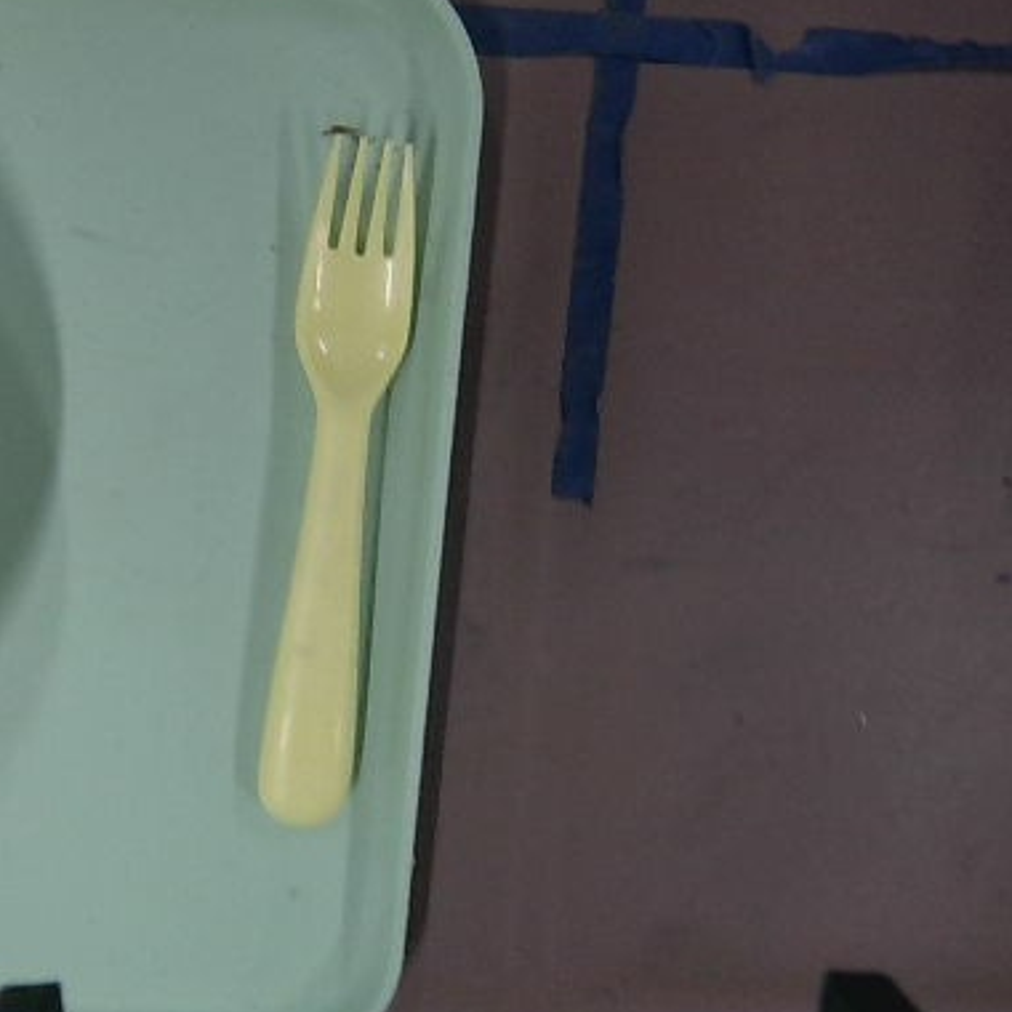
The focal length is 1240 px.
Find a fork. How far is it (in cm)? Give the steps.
Pixel: (358, 262)
Edges: (297, 823), (372, 143)
Apparent span = √((372 - 297)² + (823 - 143)²) = 684 px
Actual span ≈ 15.8 cm
Distance = focal length × actual span / apparent span = 1240 × 15.8 / 684 = 28.6 cm
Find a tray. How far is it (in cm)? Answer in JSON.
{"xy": [86, 110], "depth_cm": 26.5}
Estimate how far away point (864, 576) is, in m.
0.298
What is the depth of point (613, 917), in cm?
31.5
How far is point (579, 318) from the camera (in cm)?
28.2
